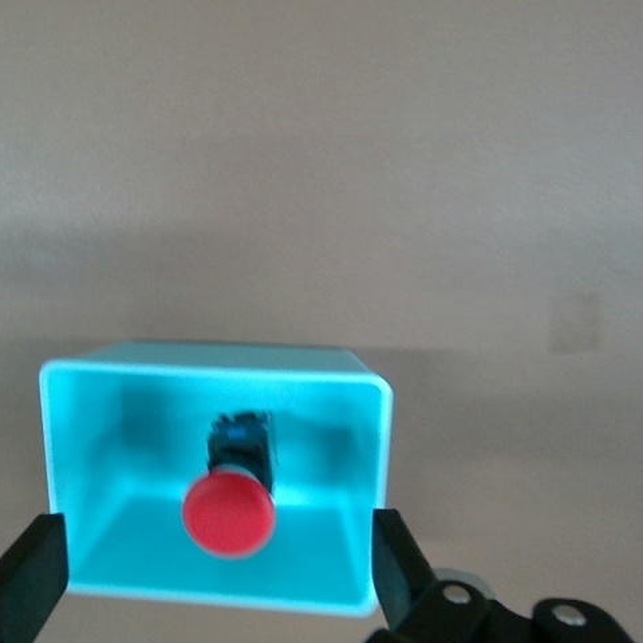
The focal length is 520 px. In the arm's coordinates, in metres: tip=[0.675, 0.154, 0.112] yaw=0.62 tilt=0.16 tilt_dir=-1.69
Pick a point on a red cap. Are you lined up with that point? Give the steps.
Red cap: at (225, 515)
Spot straight below the gripper: (261, 392)
Gap right in the picture ~ -0.008 m
Gap up in the picture ~ -0.027 m
Picture right, in the arm's axes = (cos(yaw), sin(yaw)) = (cos(0.62), sin(0.62)) = (0.814, 0.581)
Picture up, in the arm's axes = (-sin(yaw), cos(yaw)) = (-0.581, 0.814)
Move = gap right * picture right + gap up * picture up = -0.008 * (0.814, 0.581) + (-0.027) * (-0.581, 0.814) = (0.009, -0.027) m
Target = tip + move = (0.675, 0.154) + (0.009, -0.027) = (0.684, 0.127) m
Length of the move = sqrt(0.009**2 + (-0.027)**2) = 0.028 m
Lined up (within 0.02 m)? 0.028 >= 0.02, so no
